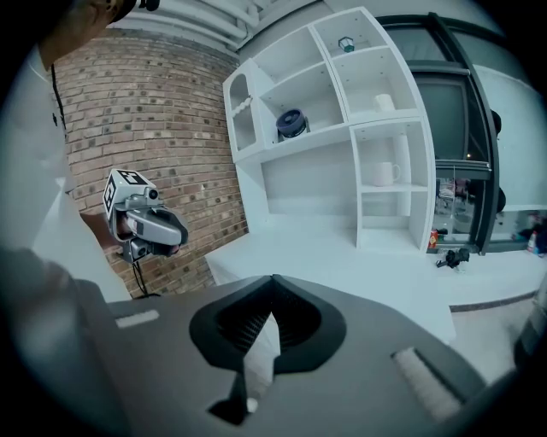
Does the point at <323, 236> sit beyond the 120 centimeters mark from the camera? no
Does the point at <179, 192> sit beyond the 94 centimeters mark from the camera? no
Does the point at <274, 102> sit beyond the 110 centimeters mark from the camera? no
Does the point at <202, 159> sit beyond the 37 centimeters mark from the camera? yes
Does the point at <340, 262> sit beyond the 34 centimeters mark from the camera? yes
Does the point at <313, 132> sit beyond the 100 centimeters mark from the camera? no
